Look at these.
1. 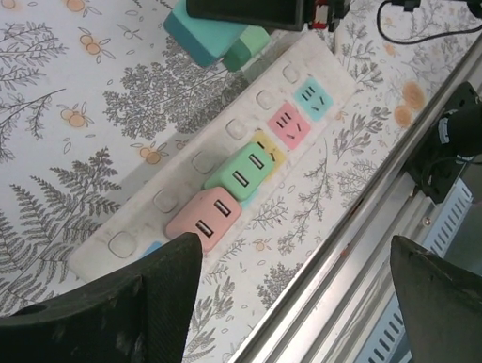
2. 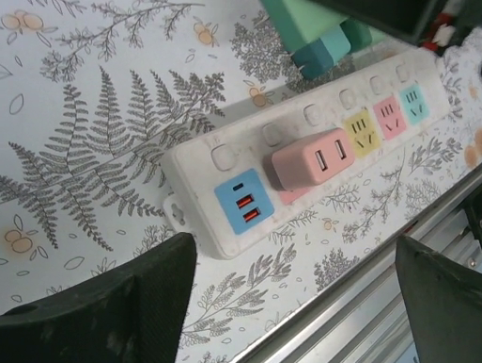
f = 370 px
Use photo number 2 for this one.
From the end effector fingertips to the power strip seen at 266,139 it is 12.0 centimeters.
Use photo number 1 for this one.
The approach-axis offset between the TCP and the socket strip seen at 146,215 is 7.2 centimeters.
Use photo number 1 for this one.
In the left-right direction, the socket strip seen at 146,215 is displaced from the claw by 10.4 centimeters left.
